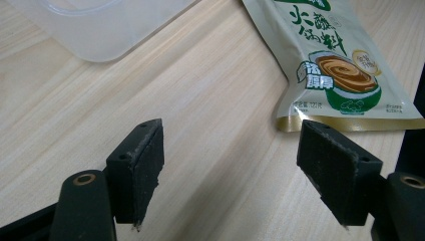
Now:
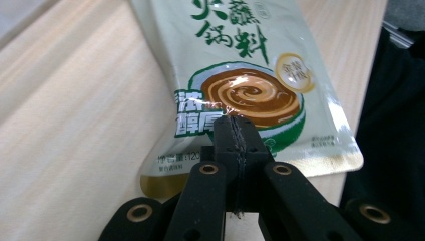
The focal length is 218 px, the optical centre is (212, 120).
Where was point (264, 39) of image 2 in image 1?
[340, 39]
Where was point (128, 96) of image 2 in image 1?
[248, 65]
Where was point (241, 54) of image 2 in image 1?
[328, 47]
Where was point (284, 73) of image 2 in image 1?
[359, 62]
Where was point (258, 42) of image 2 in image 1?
[337, 41]
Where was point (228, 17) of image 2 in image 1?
[314, 24]
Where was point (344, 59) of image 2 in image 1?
[401, 61]
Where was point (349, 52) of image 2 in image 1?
[405, 57]
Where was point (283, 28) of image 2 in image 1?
[352, 35]
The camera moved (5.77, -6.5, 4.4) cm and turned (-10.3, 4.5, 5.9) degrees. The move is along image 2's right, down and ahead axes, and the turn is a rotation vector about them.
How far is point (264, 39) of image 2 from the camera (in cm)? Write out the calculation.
Same point in image 1: (340, 39)
Lens distortion: small
Without the rotation = (340, 39) rotated by (10.3, -4.5, -5.9) degrees = (317, -18)
Shift in y = -18 - 39 = -57 px
Pixels from centre = -18 - 120 = -138 px
Depth = (focal length · move down - pixels from centre · move ahead) / shift = (218 · (-6.5) - (-138) · 4.4) / (-57) = (-1417 - (-607.2)) / (-57) = -809.8 / (-57) = 14.2 cm
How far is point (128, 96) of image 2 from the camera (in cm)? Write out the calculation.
Same point in image 1: (248, 65)
Lens distortion: small
Without the rotation = (248, 65) rotated by (10.3, -4.5, -5.9) degrees = (224, 19)
Shift in x = 224 - 128 = 96 px
Pixels from centre = 224 - 212 = 12 px
Depth = (focal length · move right - pixels from centre · move ahead) / shift = (218 · 5.77 - 12 · 4.4) / 96 = (1257.86 - 52.8) / 96 = 1205.06 / 96 = 12.6 cm
